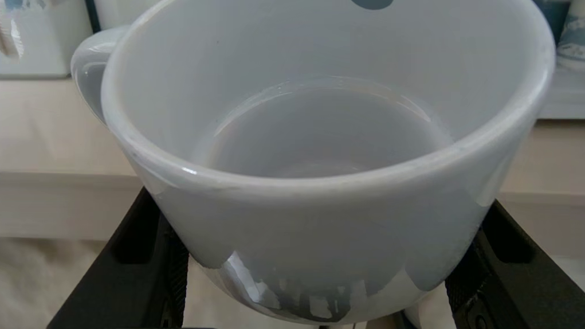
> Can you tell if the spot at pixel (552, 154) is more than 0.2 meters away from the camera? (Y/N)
Y
